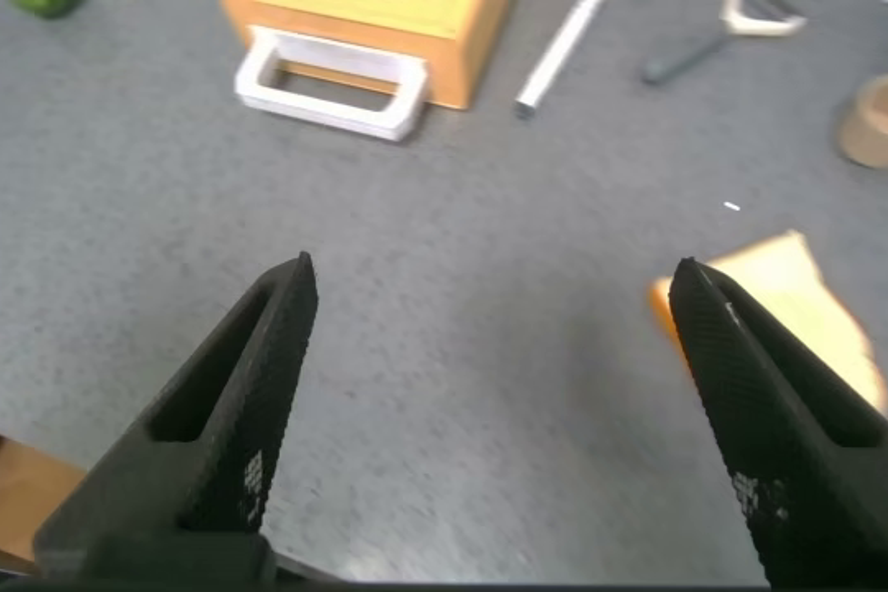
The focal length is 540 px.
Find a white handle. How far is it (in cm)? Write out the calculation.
Location: (278, 46)
Edges: (322, 124), (340, 44)
Apparent size = sqrt((340 - 322)^2 + (124 - 44)^2) = 82 px
True size ≈ 6.4 cm
Distance = focal length * true size / apparent size = 540 * 6.4 / 82 = 42.1 cm
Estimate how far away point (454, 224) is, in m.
0.406
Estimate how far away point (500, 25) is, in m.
0.463
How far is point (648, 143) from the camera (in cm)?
41.5
